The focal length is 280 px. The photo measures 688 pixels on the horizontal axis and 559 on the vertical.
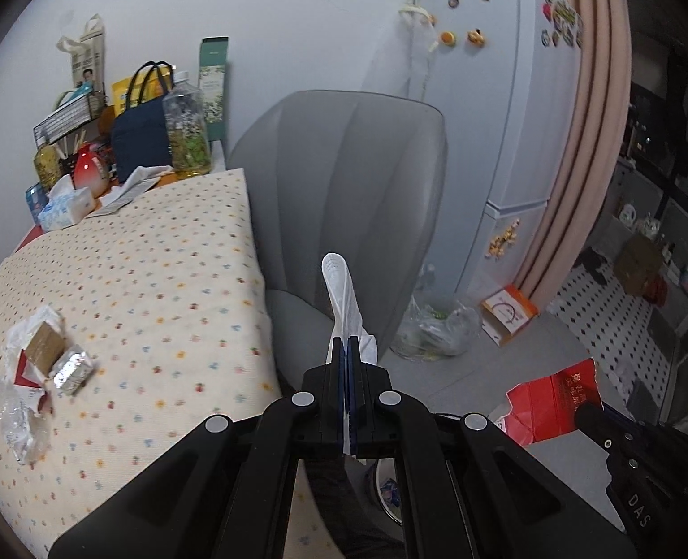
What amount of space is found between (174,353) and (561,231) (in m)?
1.31

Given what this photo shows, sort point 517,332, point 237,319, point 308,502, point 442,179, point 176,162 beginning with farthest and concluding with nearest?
point 517,332 > point 176,162 > point 442,179 > point 237,319 > point 308,502

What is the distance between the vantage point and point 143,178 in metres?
0.47

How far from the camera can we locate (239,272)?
0.28 metres

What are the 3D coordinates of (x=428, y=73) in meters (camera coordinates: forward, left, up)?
(0.693, -0.281, 0.680)

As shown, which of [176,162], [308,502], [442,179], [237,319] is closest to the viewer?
[308,502]

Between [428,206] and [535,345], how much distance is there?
45.58 inches

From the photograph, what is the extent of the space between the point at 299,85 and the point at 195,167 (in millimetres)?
568

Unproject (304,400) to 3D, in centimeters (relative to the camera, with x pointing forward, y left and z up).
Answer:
(7.7, 1.2, -3.7)

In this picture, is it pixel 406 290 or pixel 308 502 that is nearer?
pixel 308 502

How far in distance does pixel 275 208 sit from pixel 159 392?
0.47 meters

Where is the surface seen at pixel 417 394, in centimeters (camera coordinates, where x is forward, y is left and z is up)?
(91.2, -26.7, -41.5)

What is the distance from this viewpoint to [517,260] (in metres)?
1.07

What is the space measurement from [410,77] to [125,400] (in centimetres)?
121.3

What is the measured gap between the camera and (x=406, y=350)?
100.0 centimetres

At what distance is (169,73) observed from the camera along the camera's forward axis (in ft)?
1.49

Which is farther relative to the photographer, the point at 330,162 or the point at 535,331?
the point at 535,331

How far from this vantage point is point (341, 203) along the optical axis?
19.06 inches

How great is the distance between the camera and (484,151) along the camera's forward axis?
721 millimetres

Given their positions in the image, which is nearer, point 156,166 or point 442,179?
point 442,179

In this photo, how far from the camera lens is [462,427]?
0.06m

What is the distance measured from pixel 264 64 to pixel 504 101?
30.27 inches

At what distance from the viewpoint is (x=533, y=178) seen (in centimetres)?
75.4
